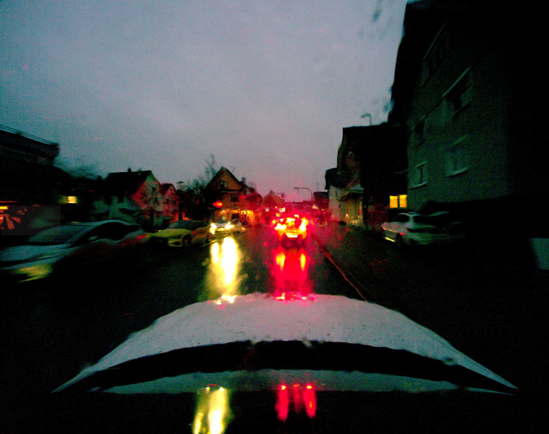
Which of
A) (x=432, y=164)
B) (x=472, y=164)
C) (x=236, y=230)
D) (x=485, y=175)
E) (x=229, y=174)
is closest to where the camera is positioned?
(x=485, y=175)

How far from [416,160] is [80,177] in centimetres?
1774

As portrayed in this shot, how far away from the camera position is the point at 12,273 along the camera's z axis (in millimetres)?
4620

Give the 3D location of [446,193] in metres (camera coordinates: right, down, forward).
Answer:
(7.10, -0.91, 8.69)

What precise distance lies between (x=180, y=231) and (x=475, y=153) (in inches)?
484

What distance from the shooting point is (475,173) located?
687 centimetres

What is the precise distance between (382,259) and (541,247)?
3674 mm

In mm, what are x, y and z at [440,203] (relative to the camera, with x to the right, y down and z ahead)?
(7231, -559, 9148)

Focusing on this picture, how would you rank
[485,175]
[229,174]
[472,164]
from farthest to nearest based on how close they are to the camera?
1. [229,174]
2. [472,164]
3. [485,175]

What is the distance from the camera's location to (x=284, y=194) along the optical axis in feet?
129

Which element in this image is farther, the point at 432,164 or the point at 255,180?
the point at 255,180

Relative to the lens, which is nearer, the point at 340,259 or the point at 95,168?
the point at 340,259

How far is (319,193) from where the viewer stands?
27.3 m

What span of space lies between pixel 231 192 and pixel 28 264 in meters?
41.7

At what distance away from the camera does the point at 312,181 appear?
89.4ft

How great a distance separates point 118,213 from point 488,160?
46.2m

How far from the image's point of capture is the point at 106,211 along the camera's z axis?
3662 centimetres

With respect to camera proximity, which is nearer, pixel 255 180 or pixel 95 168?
pixel 95 168

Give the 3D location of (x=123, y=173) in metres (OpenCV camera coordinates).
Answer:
(-30.29, -8.20, 40.25)

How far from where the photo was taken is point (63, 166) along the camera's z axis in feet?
33.3

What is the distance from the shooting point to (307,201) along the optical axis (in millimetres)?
32650

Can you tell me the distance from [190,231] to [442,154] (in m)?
12.5

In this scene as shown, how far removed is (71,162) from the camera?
10.3m
